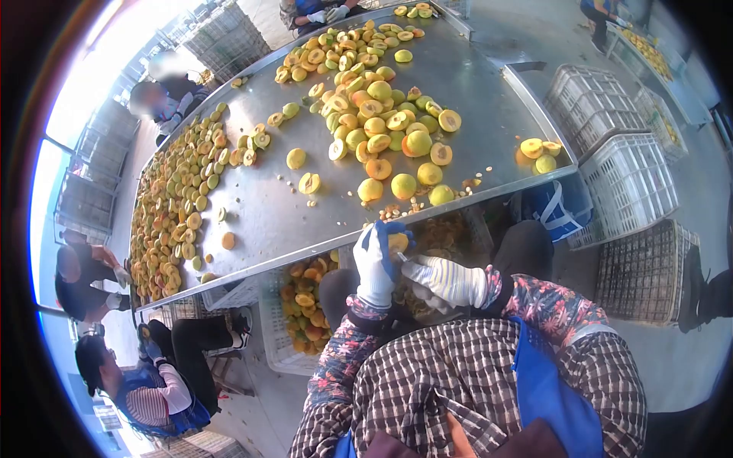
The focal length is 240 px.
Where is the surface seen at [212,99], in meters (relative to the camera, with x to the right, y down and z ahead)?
(-1.002, -0.779, 0.874)

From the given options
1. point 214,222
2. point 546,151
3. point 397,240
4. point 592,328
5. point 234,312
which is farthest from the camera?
point 234,312

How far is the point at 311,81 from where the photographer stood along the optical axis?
30.08 inches

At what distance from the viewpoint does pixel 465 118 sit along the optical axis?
586 mm

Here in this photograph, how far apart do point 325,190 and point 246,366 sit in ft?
3.571

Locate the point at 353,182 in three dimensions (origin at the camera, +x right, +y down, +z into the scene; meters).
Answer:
(-0.091, -0.140, 0.597)

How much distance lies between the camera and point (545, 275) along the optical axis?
39.4 centimetres

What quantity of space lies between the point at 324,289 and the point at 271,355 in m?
0.476

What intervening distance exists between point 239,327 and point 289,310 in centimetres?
44.5

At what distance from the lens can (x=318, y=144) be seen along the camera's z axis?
653 millimetres

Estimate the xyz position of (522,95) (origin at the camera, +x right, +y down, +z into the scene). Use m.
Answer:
(0.419, -0.441, 0.544)

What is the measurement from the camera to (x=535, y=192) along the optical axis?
683 millimetres

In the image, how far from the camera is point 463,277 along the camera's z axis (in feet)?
1.046

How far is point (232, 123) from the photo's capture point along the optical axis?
2.608 ft

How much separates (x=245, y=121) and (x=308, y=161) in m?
0.468

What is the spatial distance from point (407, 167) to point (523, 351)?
20.17 inches

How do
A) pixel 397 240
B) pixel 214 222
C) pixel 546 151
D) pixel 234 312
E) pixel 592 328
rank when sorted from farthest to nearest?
pixel 234 312 → pixel 214 222 → pixel 546 151 → pixel 397 240 → pixel 592 328

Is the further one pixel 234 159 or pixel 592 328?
pixel 234 159

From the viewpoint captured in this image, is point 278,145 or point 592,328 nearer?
point 592,328

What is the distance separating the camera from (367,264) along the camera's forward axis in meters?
0.363

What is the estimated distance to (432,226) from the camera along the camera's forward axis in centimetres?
79.8

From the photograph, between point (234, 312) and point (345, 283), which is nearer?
point (345, 283)

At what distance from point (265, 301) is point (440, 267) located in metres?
0.688
